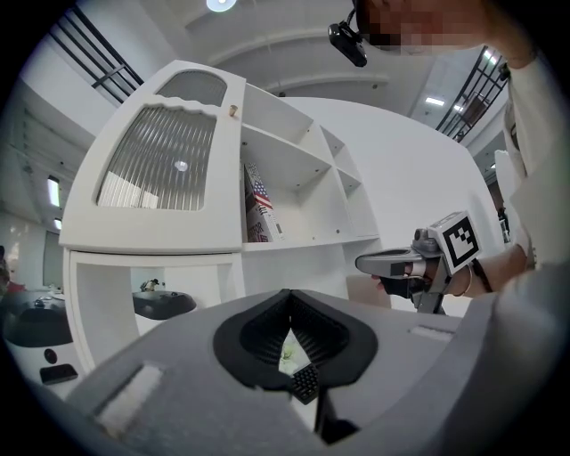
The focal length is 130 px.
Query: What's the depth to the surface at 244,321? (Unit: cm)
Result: Approx. 6.2 cm
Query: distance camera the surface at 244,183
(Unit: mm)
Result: Approx. 370 mm
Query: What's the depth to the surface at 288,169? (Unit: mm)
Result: Approx. 510 mm
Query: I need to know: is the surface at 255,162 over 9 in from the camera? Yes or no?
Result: Yes
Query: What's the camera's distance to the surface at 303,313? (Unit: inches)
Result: Approx. 3.4 in
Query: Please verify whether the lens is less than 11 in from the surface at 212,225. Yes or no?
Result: Yes
